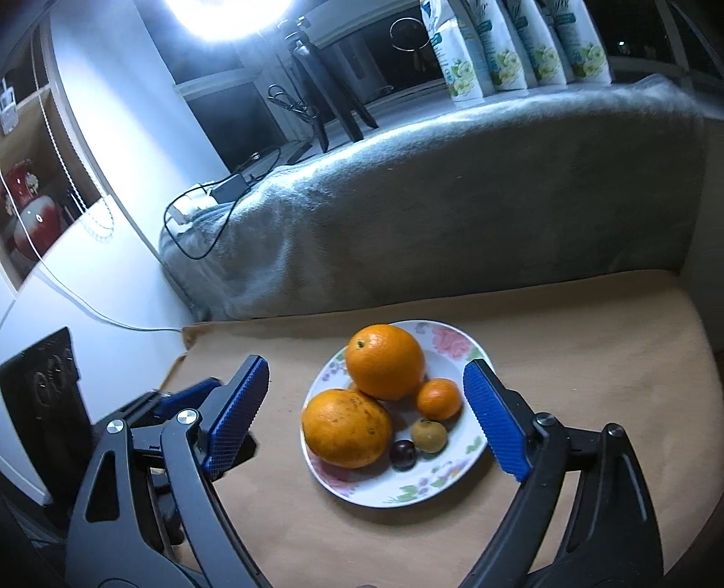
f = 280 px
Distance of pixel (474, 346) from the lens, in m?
around 0.220 meters
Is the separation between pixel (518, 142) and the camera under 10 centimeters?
no
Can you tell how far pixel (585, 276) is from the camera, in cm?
around 21.7 centimeters
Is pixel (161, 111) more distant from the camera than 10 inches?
yes
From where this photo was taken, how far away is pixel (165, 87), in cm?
around 44.9 centimeters
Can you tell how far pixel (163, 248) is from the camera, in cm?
around 47.3 centimeters
